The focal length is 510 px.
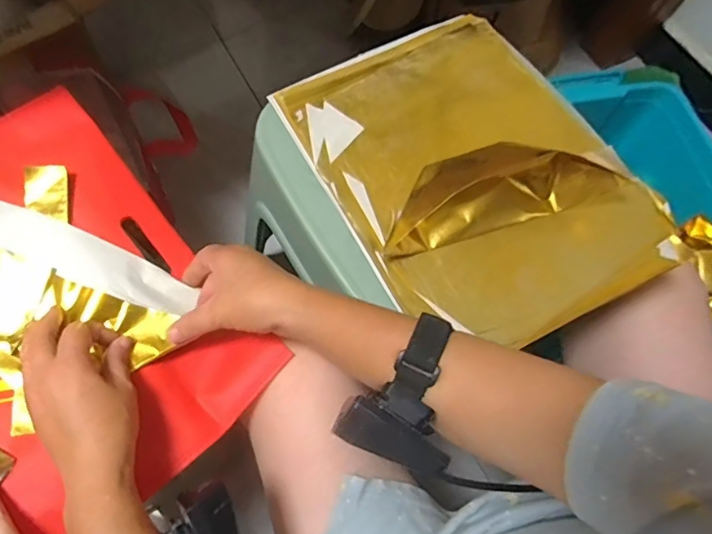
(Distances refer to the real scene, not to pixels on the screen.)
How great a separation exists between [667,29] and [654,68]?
0.076m

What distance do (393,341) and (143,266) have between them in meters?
0.232

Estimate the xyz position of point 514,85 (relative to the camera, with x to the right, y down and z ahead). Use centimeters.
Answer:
(14.9, -17.7, 53.0)

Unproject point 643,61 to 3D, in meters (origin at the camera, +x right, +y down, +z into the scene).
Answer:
(0.605, -0.442, 1.217)

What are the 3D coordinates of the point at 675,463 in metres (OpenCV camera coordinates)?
(0.152, 0.096, 0.272)

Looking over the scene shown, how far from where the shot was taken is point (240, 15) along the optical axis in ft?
4.899

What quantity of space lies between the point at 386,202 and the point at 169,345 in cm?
22.8

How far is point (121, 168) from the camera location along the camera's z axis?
1.509ft

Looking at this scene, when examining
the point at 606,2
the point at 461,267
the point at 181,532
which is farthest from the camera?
the point at 606,2

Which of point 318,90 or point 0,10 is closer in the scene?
point 318,90

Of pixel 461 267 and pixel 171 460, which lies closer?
pixel 171 460

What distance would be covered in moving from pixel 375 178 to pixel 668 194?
0.699m

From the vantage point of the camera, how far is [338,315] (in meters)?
0.350

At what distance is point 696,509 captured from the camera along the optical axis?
25.7 cm

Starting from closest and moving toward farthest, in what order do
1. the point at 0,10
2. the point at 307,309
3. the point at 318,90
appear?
the point at 307,309, the point at 318,90, the point at 0,10

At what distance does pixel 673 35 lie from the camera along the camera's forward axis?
46.81 inches

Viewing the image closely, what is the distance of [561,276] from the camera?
17.97 inches

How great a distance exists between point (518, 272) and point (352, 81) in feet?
0.791

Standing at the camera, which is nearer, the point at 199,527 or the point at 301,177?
the point at 199,527

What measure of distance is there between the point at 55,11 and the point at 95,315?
2.615ft

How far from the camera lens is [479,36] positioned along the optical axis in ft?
1.793

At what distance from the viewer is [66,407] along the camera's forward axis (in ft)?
1.013

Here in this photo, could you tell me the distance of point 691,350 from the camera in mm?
519
